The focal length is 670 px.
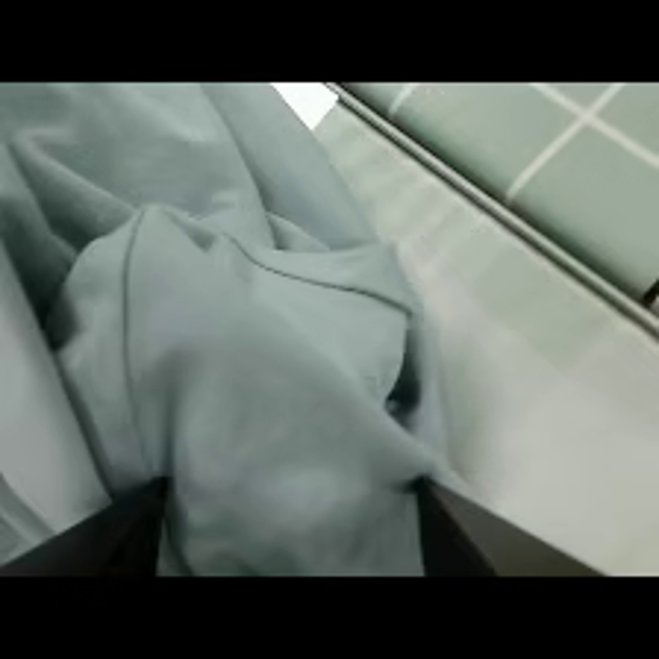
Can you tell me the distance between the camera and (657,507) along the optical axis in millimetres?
177

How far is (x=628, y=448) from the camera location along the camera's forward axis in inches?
7.26

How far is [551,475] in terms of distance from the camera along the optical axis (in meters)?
0.189

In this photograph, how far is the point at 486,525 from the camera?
0.522 ft

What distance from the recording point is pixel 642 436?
0.184 m
